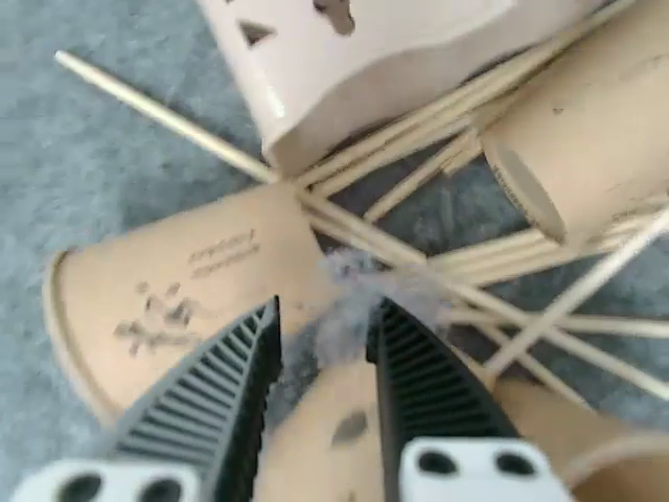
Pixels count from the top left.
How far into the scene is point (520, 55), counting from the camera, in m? Around 0.177 m.
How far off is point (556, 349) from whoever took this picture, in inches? Roughly 7.6 in from the viewpoint.
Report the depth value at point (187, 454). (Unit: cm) Roughly 8.1 cm.
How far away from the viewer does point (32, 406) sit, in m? 0.213 m or so.
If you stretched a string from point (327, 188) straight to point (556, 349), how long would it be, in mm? Straight line: 113 mm.
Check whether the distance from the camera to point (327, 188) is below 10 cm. Nope.
